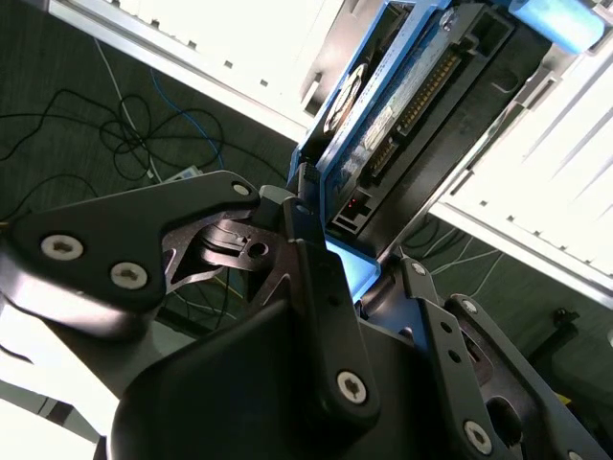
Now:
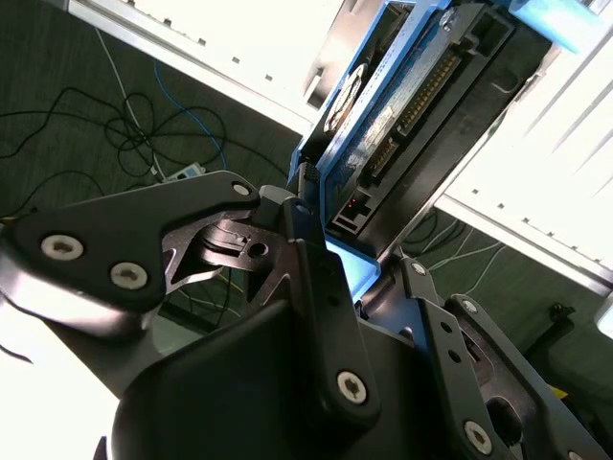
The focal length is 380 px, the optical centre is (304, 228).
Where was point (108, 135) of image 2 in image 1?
[103, 138]
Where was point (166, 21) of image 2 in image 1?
[153, 22]
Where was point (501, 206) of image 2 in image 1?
[510, 218]
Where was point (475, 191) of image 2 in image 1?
[483, 202]
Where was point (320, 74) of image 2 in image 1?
[318, 79]
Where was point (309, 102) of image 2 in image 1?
[307, 109]
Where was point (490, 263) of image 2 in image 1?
[492, 268]
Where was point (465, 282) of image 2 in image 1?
[467, 287]
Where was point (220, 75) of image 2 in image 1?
[212, 80]
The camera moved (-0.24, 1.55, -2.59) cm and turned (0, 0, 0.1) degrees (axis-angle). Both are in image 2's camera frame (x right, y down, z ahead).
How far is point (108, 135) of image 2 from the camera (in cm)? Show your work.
Match in image 1: (103, 138)
Lens distortion: small
Without the rotation = (103, 138) rotated by (0, 0, -0.1) degrees = (103, 138)
Parallax in x = 103 − 108 = -5 px, too small to triangulate
Depth ≈ 135.9 cm
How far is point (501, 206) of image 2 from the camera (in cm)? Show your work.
Match in image 1: (510, 218)
Lens distortion: small
Without the rotation = (510, 218) rotated by (0, 0, -0.1) degrees = (510, 218)
Parallax in y = 218 − 206 = 12 px
Pixels from centre = 218 − 228 = -10 px
Depth = (focal length × move down − pixels from centre × move ahead) / parallax = (380 × 1.55 − (-10) × (-2.59)) / 12 = (589 − 25.9) / 12 = 563.1 / 12 = 46.9 cm
